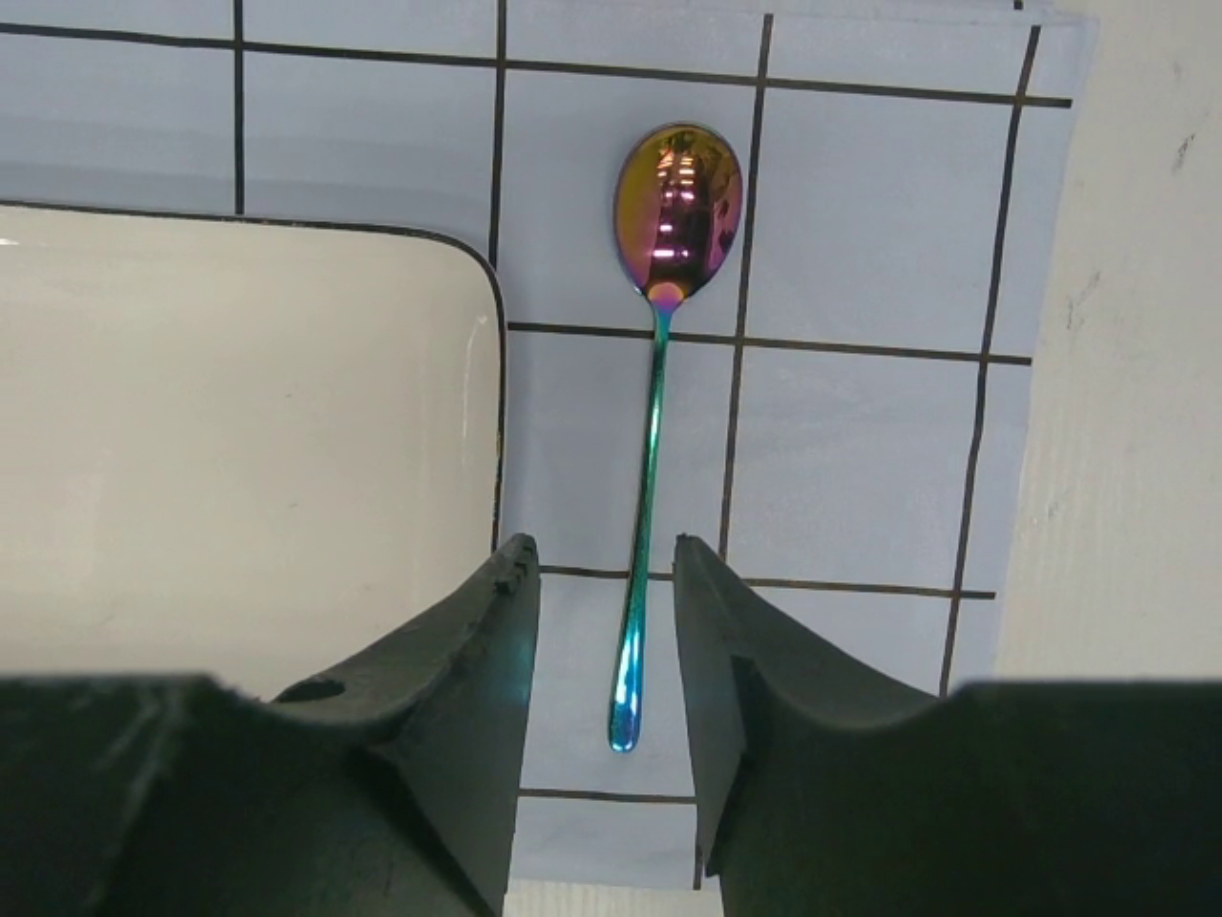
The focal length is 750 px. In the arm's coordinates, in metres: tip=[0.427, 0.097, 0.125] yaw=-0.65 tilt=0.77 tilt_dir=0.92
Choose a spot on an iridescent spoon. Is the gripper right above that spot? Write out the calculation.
Iridescent spoon: pixel (680, 180)
Going straight down, the gripper lands at: (609, 480)
Error right in the picture ≈ 0.020 m
Error up in the picture ≈ 0.092 m
Picture right, in the arm's axes = (cos(yaw), sin(yaw)) = (cos(-0.65), sin(-0.65)) = (0.796, -0.605)
Picture up, in the arm's axes = (-sin(yaw), cos(yaw)) = (0.605, 0.796)
Move = error right · picture right + error up · picture up = 0.020 · (0.796, -0.605) + 0.092 · (0.605, 0.796) = (0.072, 0.061) m
New position = tip + move = (0.427, 0.097) + (0.072, 0.061) = (0.499, 0.158) m
Distance to move = √(0.072² + 0.061²) = 0.094 m
Lined up (within 0.02 m)? 0.094 ≥ 0.02, so no
